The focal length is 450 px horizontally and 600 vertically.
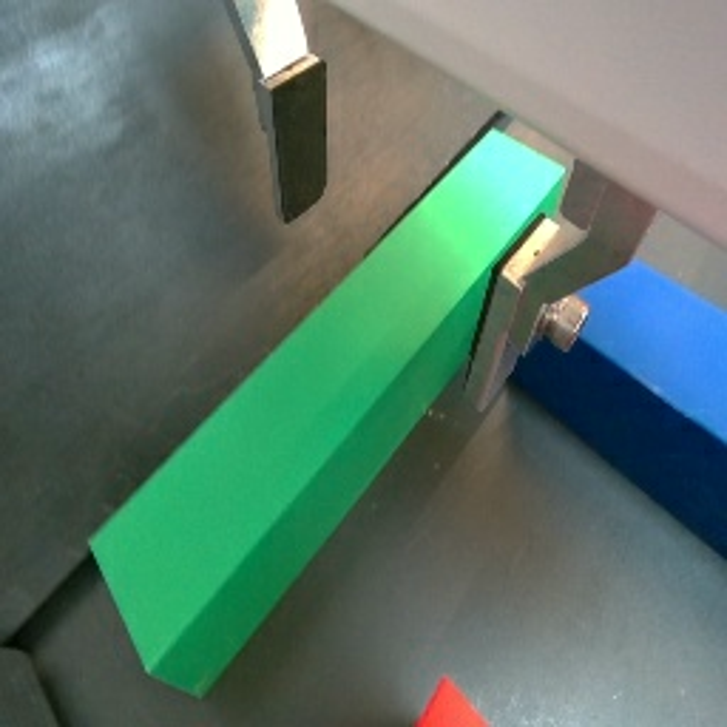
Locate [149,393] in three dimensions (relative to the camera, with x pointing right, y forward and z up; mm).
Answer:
(-78, 167, -8)

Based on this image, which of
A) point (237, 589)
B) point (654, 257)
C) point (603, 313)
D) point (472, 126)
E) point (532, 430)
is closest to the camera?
point (237, 589)

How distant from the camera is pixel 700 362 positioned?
0.137m

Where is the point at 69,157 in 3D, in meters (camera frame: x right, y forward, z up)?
(-0.102, 0.158, 0.056)

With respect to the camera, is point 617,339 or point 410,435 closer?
point 617,339

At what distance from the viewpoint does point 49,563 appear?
0.497ft

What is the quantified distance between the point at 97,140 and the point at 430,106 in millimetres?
157

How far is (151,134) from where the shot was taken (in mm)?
171

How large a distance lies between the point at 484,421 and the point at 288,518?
0.281 feet

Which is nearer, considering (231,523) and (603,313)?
(231,523)

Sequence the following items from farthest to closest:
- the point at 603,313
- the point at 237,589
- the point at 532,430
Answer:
the point at 532,430
the point at 603,313
the point at 237,589

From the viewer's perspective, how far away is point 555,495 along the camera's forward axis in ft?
0.525

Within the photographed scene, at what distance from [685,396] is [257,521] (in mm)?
130

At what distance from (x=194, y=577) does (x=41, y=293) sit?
95mm

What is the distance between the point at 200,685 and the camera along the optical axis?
0.445 feet

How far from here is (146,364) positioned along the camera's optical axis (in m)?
0.167

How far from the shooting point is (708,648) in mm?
134

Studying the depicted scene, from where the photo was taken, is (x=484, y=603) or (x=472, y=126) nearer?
(x=484, y=603)

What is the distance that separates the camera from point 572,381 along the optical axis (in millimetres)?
158

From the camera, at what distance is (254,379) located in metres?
0.150

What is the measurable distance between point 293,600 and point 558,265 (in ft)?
0.377

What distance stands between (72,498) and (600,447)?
7.51 inches

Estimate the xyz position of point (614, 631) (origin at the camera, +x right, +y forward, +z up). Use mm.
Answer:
(82, 138, -63)
